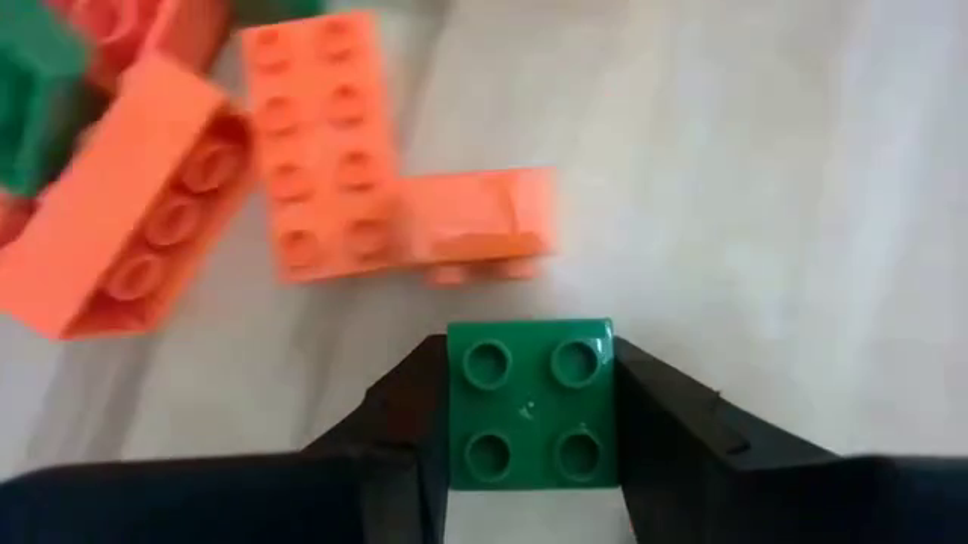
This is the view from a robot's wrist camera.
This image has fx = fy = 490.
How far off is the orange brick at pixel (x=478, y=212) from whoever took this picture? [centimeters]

Looks like 10.2 centimeters.

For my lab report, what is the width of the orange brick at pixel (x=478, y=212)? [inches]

roughly 1.2 inches

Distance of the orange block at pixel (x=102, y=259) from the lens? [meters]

Somewhere near 0.103 meters.

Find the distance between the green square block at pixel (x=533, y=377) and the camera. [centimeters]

It's 8.9 centimeters away.

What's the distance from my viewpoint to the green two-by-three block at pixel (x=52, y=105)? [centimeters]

I'd say 9.8 centimeters.

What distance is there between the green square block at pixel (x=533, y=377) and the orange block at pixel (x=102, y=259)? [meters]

It comes to 0.094 meters.

